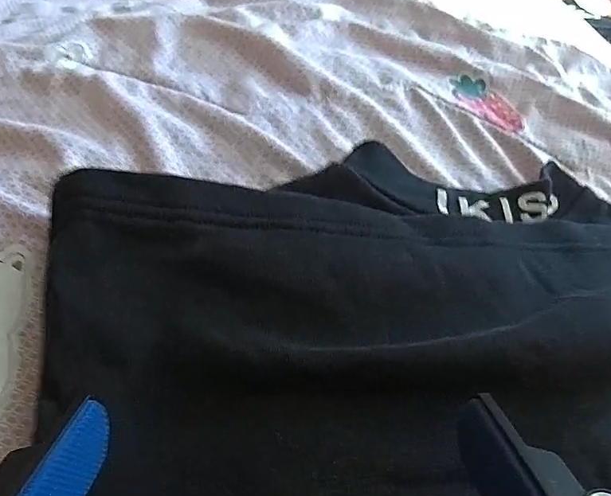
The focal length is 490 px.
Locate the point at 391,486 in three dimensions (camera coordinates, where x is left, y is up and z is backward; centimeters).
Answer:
(-2.7, -7.2, -13.4)

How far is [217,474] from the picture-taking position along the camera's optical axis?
0.13 m

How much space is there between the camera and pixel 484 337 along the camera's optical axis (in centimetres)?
17.2

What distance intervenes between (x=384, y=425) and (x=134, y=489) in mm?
81

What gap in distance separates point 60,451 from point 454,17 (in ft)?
1.66

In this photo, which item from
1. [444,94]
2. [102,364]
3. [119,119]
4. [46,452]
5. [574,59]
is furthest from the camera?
[574,59]

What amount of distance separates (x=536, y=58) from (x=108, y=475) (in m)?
0.52

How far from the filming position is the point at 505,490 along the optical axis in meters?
0.08

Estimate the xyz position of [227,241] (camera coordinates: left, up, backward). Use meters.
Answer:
(0.029, 0.002, -0.181)

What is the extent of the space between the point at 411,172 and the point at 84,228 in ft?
0.61

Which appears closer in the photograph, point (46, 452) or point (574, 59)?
point (46, 452)

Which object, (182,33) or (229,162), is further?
(182,33)

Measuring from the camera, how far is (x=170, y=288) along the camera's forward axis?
165 mm

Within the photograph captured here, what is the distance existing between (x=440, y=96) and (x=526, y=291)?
0.19 metres

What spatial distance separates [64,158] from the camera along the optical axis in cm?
22.3

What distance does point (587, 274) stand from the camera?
0.23 metres

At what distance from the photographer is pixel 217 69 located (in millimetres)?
304

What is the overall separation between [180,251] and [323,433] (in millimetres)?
82

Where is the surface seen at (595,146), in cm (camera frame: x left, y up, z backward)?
(-23.6, 8.5, -34.4)

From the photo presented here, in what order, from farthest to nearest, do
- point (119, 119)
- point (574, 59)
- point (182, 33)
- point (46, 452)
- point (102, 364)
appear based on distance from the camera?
1. point (574, 59)
2. point (182, 33)
3. point (119, 119)
4. point (102, 364)
5. point (46, 452)

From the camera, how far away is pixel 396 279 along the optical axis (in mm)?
191

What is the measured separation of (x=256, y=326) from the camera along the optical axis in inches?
6.38

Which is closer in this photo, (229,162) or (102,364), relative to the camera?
(102,364)
